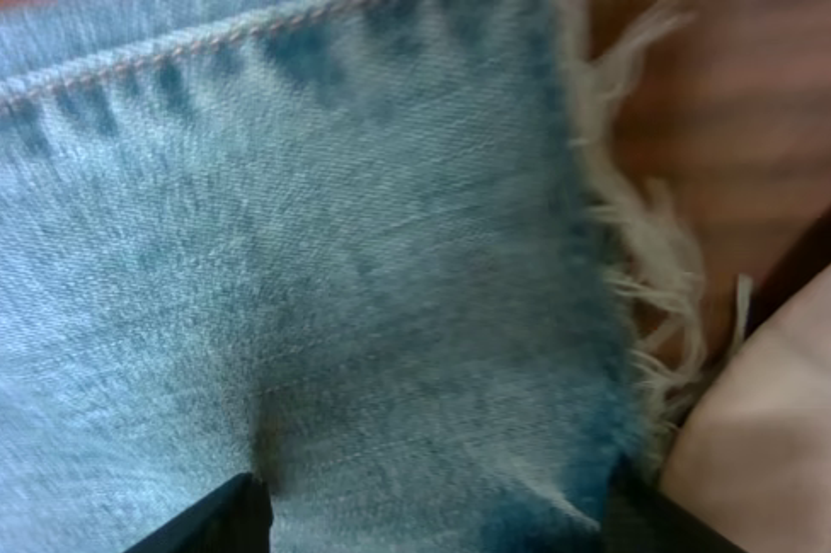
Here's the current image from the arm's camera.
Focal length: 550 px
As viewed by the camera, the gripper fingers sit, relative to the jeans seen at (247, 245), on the right.
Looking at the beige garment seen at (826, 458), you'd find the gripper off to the left in this shot.
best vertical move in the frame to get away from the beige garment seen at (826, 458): down
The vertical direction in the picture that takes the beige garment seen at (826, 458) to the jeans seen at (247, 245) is up.
